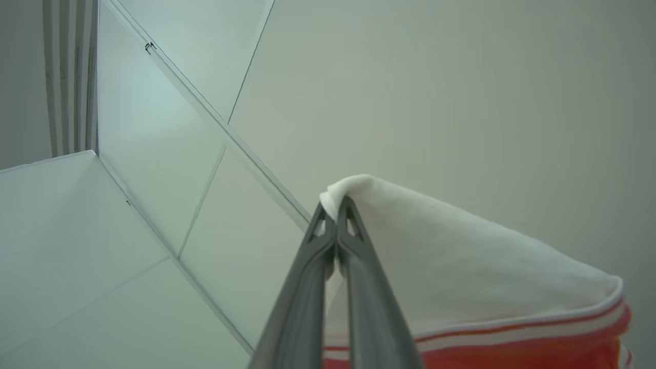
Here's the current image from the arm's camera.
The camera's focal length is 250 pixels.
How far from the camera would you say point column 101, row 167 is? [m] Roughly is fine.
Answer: About 1.10 m.
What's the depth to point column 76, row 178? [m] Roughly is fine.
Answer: It's 1.04 m away.
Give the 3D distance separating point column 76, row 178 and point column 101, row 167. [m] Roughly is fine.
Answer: The distance is about 0.10 m.
